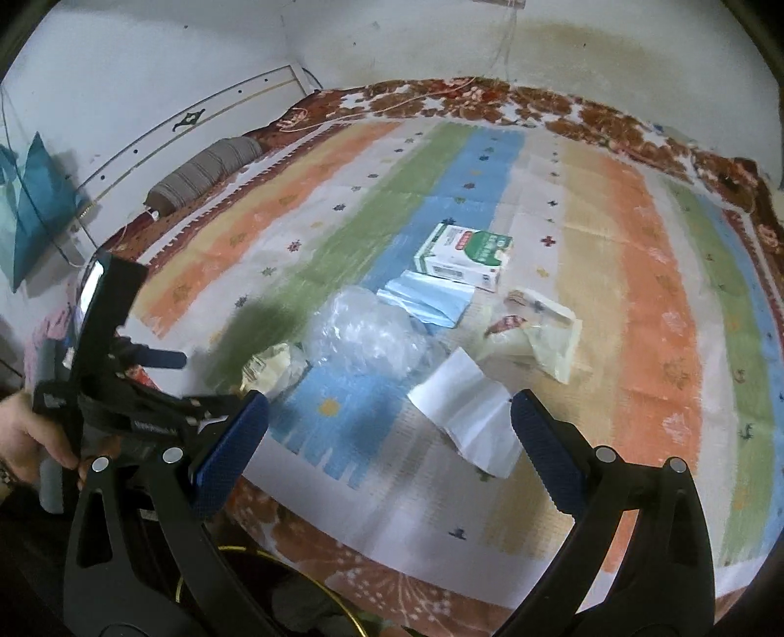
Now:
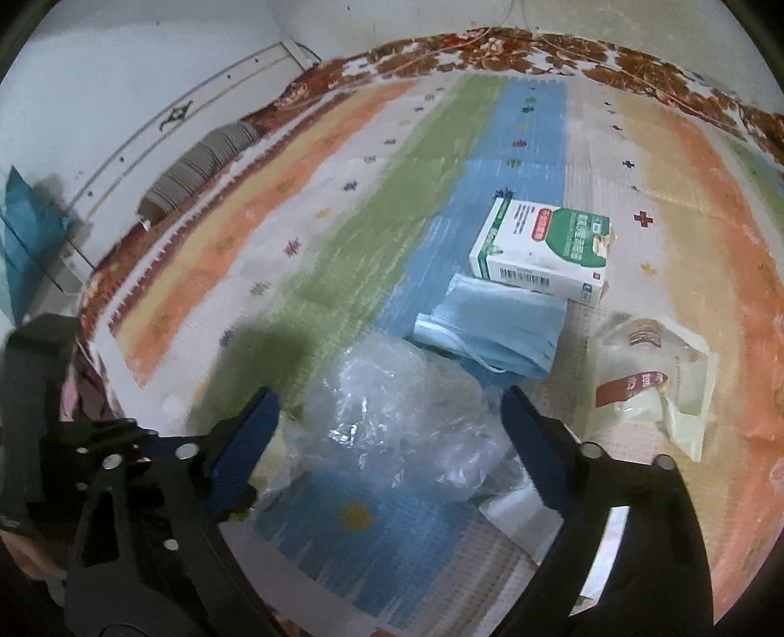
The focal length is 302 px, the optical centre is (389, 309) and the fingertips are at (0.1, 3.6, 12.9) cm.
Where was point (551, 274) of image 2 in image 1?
[464, 269]
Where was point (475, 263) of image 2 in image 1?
[417, 262]
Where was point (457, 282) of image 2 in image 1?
[406, 274]
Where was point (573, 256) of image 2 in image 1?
[480, 259]
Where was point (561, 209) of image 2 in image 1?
[479, 232]
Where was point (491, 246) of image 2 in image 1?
[429, 252]
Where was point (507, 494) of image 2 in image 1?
[426, 388]
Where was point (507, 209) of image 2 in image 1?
[444, 231]
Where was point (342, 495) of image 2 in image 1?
[322, 390]
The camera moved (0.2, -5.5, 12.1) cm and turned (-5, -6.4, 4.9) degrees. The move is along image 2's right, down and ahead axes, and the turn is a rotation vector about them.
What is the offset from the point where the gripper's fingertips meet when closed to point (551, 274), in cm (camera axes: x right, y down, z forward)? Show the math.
Same point in image 1: (464, 269)
Lens distortion: too large to triangulate
Estimated depth ~ 17.7 cm
Right of the camera ~ 10.7 cm
Down from the camera ~ -2.3 cm
Offset = (right, down, depth) - fingertips = (10.7, -2.3, 17.7) - (0.1, 3.6, 12.9) = (10.6, -5.9, 4.8) cm
Would closing now pinch that exact spot? no
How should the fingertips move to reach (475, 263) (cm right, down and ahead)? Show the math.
Same point in image 1: (417, 262)
Lens distortion: small
With the camera's turn undone = (417, 262) rotated by (5, 6.4, -4.9) degrees = (447, 230)
Shift in y = 230 - 263 = -33 px
Pixels from centre = 230 - 309 = -79 px
Depth = (focal length * move down - pixels from centre * move ahead) / shift = (302 * (-5.5) - (-79) * 12.1) / (-33) = (-1661 - (-955.9)) / (-33) = -705.1 / (-33) = 21.4 cm
Right of the camera ~ 6.3 cm
Down from the camera ~ -3.4 cm
Offset = (right, down, depth) - fingertips = (6.3, -3.4, 21.4) - (0.1, 3.6, 12.9) = (6.2, -7.0, 8.5) cm
Would closing now pinch that exact spot? no
